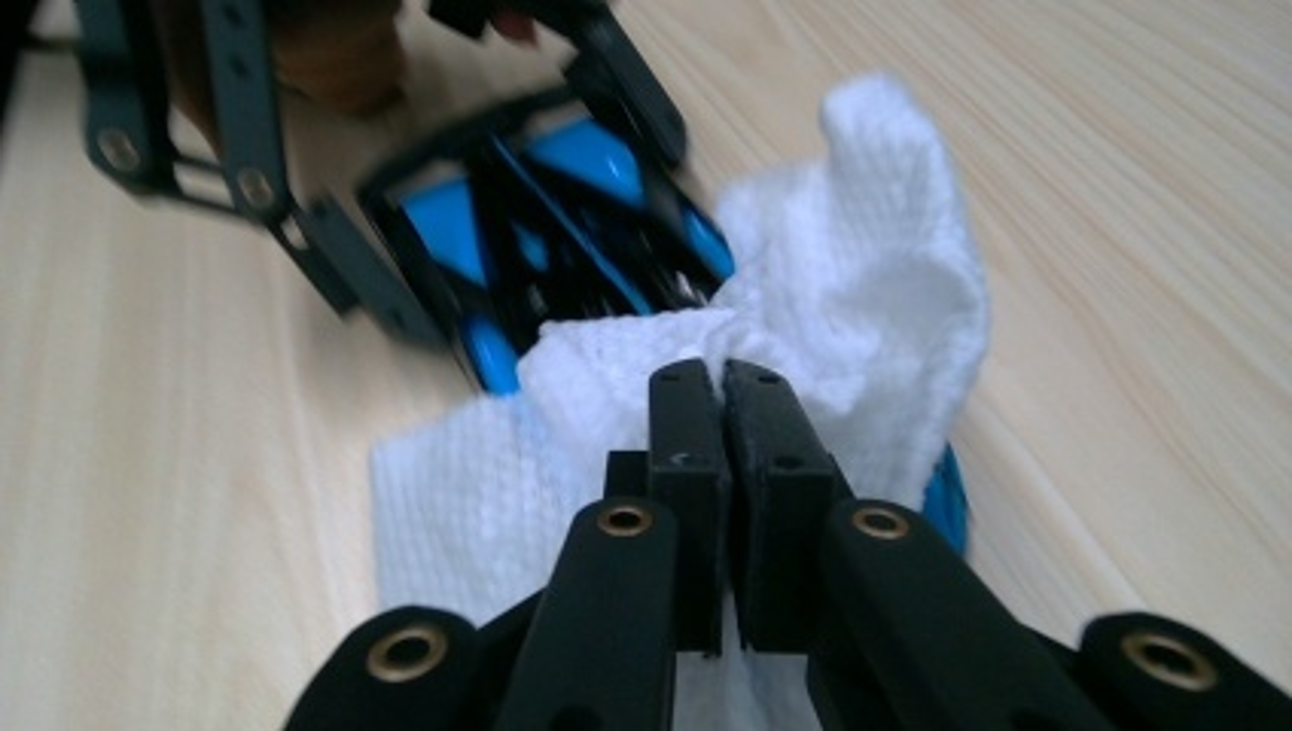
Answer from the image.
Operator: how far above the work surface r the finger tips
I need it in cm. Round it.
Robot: 3 cm
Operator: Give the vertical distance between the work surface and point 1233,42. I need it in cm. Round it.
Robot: 0 cm
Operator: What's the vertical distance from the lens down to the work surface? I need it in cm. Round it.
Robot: 13 cm
